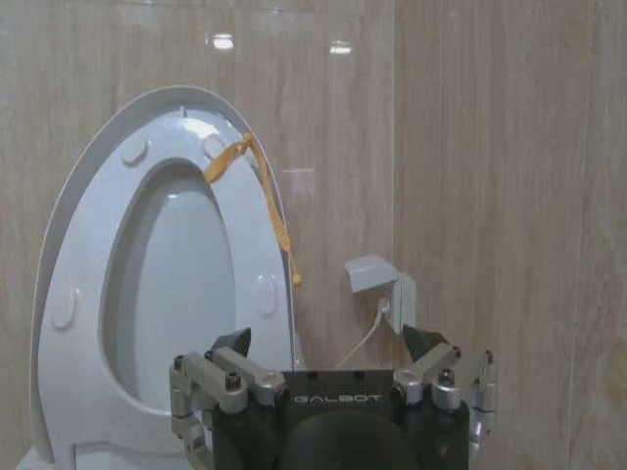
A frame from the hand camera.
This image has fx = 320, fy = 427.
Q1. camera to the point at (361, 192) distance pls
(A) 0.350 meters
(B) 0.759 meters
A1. B

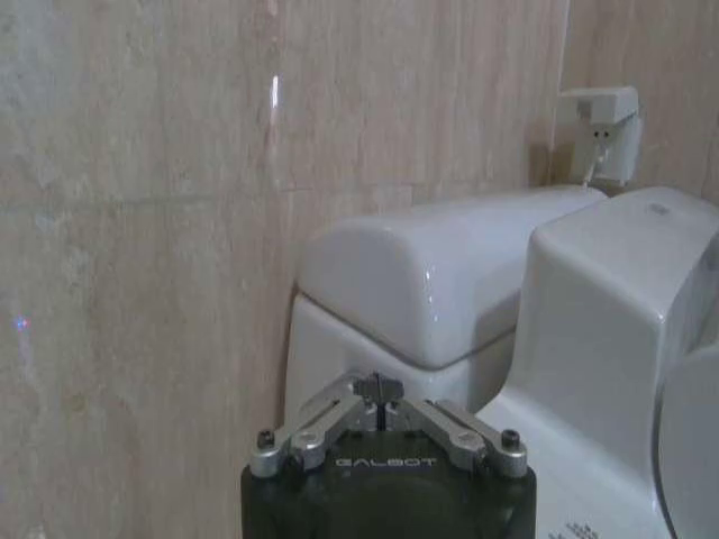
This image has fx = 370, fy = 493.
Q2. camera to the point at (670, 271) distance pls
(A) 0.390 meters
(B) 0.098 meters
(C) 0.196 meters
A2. C

